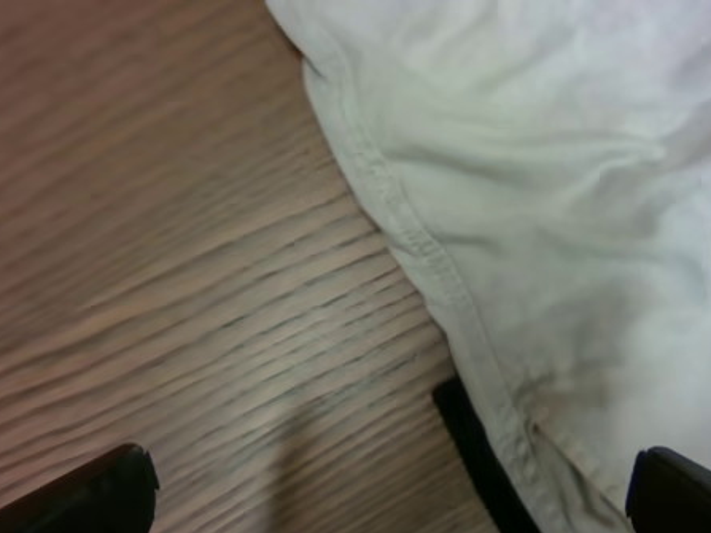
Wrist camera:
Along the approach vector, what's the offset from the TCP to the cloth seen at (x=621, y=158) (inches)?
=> 3.8 in
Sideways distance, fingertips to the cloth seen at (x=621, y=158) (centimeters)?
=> 7.3 cm right
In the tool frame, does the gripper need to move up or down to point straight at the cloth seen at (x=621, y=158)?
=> up
